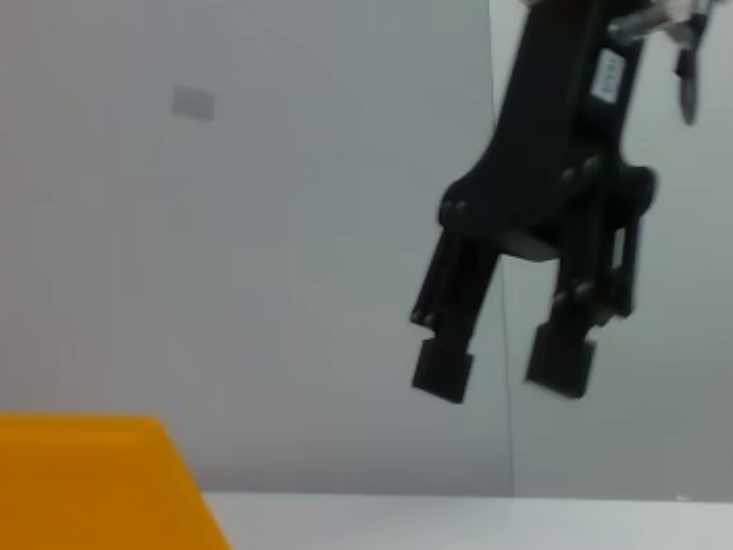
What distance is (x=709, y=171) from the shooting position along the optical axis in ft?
7.700

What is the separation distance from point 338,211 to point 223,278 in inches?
3.54

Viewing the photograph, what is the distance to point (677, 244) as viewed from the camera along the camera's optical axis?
2.366 meters

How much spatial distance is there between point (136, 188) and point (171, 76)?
0.080 meters

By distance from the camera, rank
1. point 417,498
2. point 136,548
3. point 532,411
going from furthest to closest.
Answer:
point 532,411, point 417,498, point 136,548

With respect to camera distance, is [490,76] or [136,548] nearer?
[136,548]

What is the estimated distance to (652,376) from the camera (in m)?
2.396

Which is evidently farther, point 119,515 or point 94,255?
point 94,255

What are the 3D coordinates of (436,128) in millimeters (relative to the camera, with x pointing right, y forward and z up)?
(45, 819, 95)

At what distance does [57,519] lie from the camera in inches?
19.76

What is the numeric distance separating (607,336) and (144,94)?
1.684m

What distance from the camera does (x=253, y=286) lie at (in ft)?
2.774

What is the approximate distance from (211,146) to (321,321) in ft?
0.453

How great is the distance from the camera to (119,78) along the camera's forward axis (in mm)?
847

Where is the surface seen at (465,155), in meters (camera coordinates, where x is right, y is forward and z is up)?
(0.064, 0.819, 0.078)

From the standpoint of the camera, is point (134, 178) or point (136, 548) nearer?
point (136, 548)

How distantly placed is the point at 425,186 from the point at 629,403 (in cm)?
167.5

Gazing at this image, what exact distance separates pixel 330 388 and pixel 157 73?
0.240 meters

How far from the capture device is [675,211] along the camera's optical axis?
92.97 inches

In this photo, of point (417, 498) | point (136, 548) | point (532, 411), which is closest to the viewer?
point (136, 548)

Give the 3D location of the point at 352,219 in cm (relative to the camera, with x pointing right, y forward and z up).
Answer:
(-0.9, 83.2, 3.6)

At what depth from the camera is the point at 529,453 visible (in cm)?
244.2

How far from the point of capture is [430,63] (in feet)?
2.675
